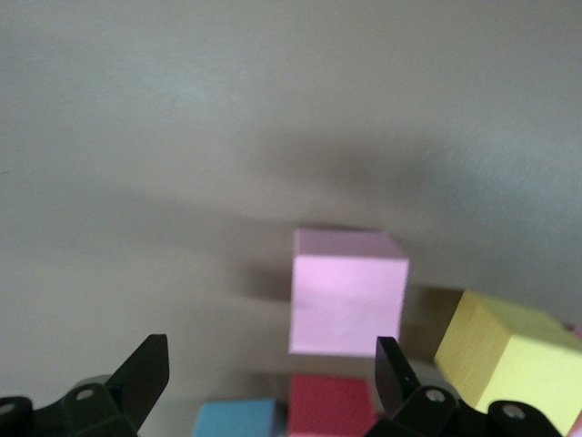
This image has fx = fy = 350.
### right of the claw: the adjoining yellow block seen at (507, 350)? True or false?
true

